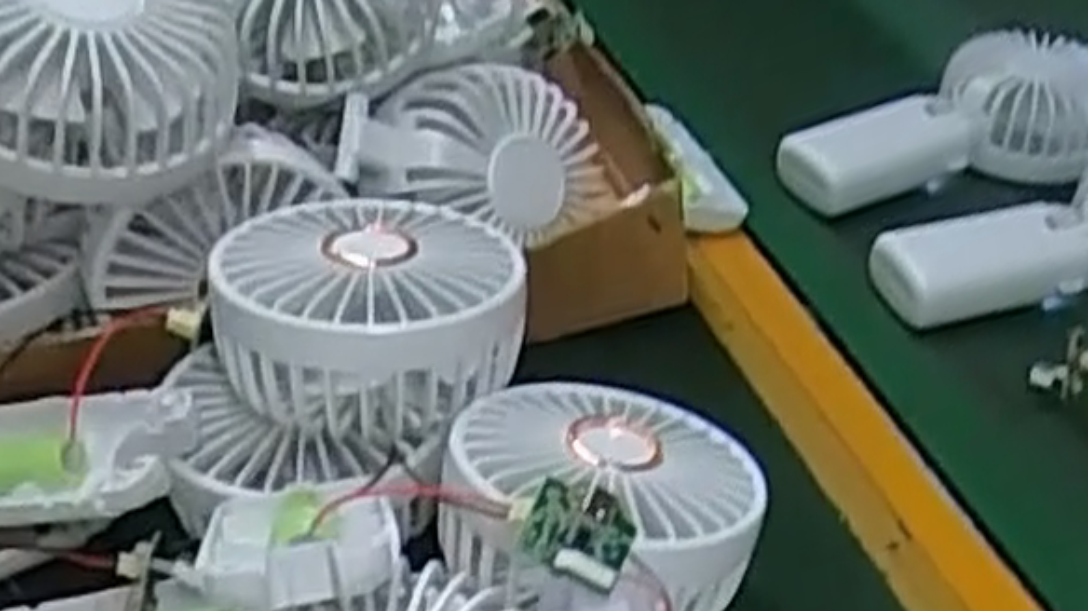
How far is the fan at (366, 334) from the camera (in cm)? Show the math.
Edges: (211, 319), (527, 319)
Actual span ≈ 9.1 cm
Span in pixels = 527 - 211 = 316 px
Focal length ≈ 1420 px
Distance from the camera = focal length × actual span / span in pixels = 1420 × 9.1 / 316 = 40.9 cm
